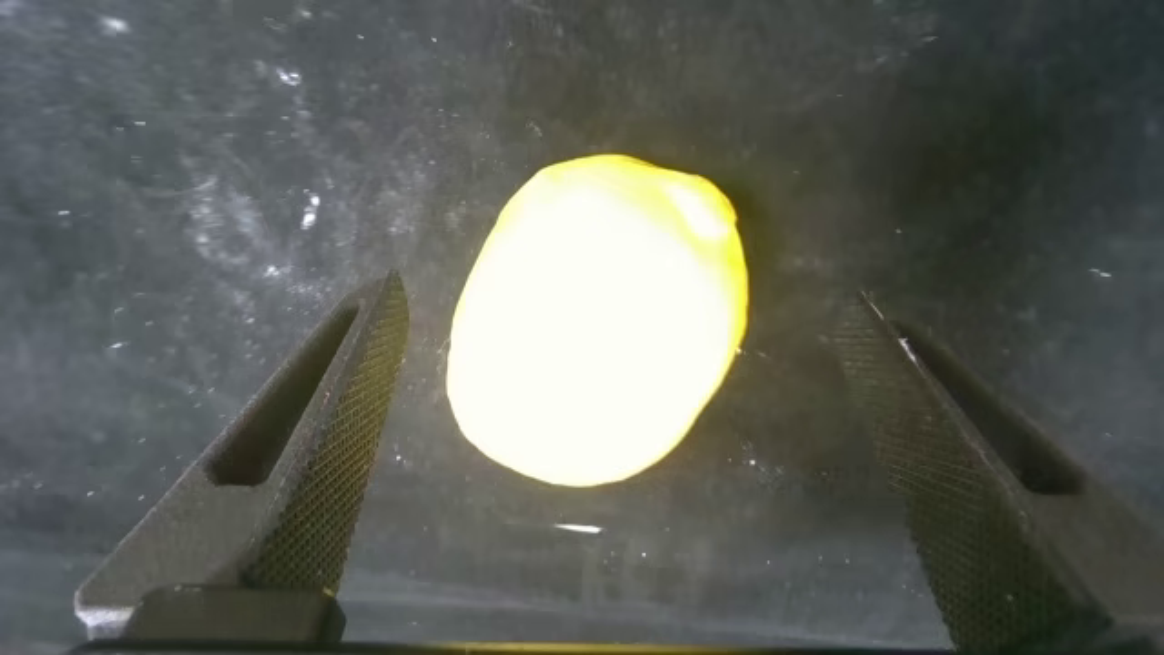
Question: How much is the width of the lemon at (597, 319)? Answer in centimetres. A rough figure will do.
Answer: Looks like 6 centimetres.

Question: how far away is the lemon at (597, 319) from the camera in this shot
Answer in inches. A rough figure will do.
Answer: Around 4 inches.

